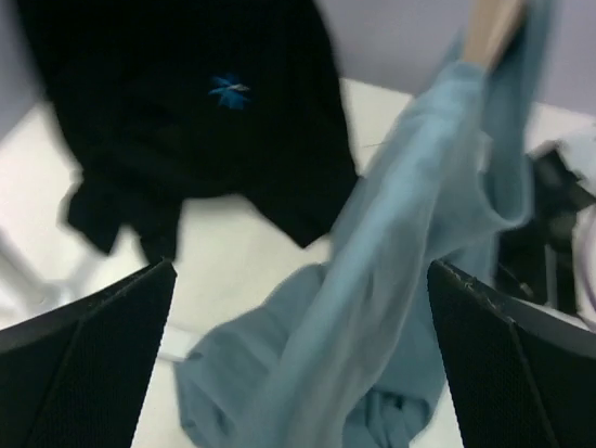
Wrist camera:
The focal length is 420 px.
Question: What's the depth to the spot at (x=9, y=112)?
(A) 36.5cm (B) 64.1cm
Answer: B

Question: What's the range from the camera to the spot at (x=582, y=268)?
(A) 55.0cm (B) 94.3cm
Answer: A

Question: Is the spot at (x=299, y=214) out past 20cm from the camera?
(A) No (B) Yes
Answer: B

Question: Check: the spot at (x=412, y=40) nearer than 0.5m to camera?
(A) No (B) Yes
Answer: A

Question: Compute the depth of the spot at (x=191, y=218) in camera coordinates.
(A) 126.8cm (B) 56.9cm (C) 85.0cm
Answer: B

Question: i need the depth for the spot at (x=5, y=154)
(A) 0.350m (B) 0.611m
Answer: B

